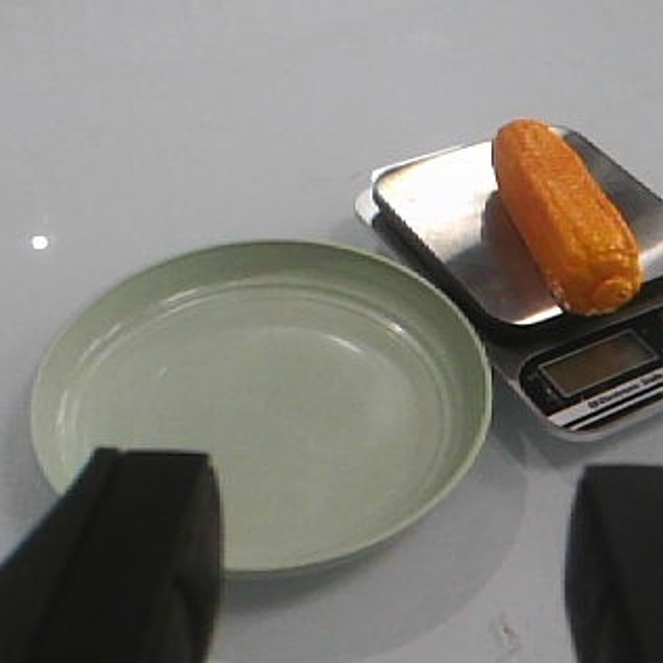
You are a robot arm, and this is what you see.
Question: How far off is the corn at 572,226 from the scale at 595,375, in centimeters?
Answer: 6.8 centimeters

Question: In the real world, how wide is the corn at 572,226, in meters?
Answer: 0.043 meters

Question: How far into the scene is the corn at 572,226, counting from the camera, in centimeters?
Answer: 46.0 centimeters

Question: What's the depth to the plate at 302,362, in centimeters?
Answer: 48.6 centimeters

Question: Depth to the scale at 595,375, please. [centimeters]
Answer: 46.2 centimeters

